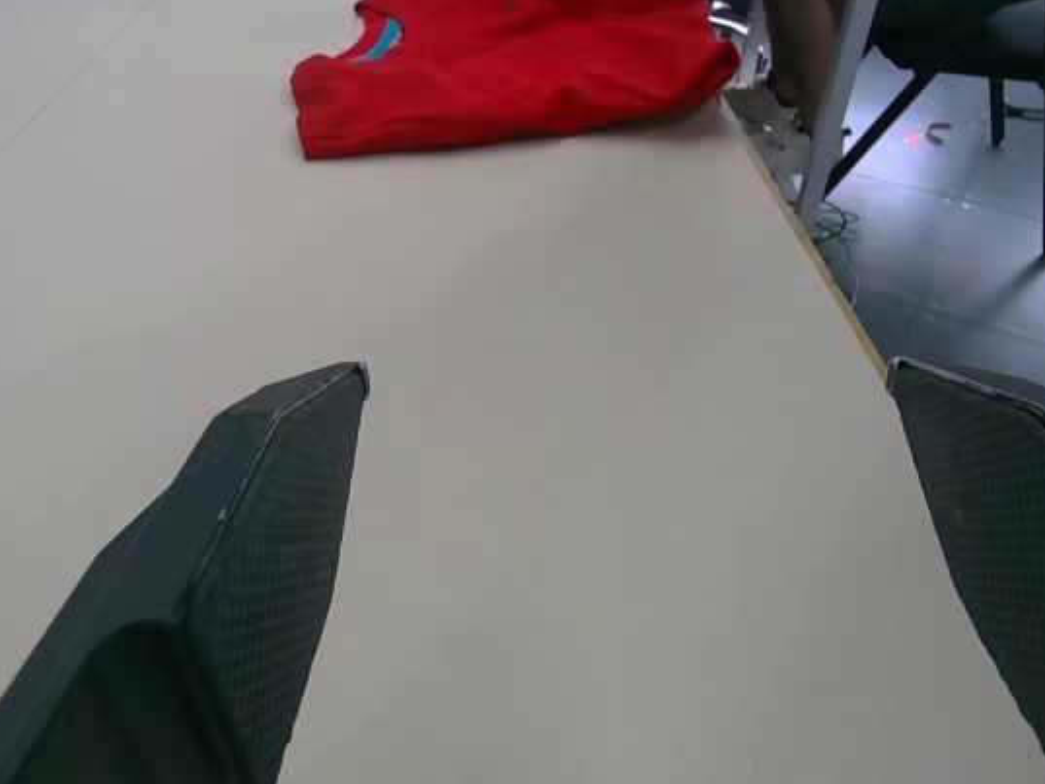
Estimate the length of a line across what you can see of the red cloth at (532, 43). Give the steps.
Real span: about 25.0 cm
Opposite edges: (294, 70), (706, 24)
Span in pixels = sqrt((706 - 294)^2 + (70 - 24)^2) = 415 px
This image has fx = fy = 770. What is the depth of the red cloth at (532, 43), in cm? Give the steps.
Distance from the camera = focal length * real span / span in pixels = 770 * 25.0 / 415 = 46.4 cm
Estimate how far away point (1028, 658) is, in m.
0.07
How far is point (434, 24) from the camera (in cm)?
49.3
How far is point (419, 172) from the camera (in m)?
0.36
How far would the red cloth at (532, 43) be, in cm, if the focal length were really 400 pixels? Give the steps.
Distance from the camera = focal length * real span / span in pixels = 400 * 25.0 / 415 = 24.1 cm
